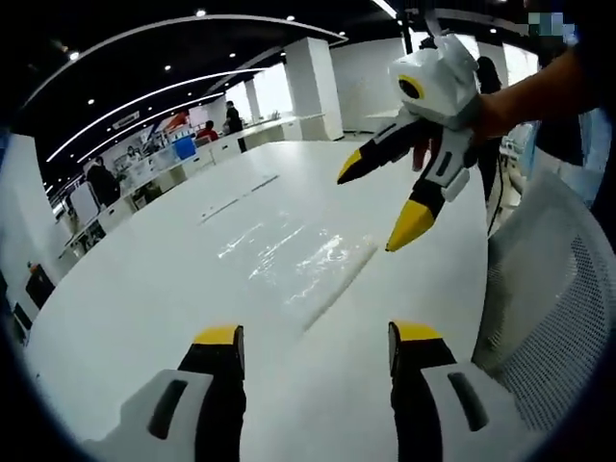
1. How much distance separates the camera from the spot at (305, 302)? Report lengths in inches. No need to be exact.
9 inches
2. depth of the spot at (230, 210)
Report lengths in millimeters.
486 millimeters
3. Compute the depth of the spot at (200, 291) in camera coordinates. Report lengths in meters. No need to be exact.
0.27 meters
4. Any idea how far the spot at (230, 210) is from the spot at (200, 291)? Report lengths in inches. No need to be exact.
10 inches
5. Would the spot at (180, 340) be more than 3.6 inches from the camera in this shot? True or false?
True
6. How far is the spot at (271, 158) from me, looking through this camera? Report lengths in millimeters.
853 millimeters
